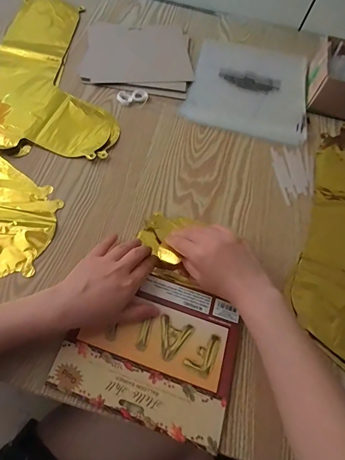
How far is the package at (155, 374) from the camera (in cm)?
38.7
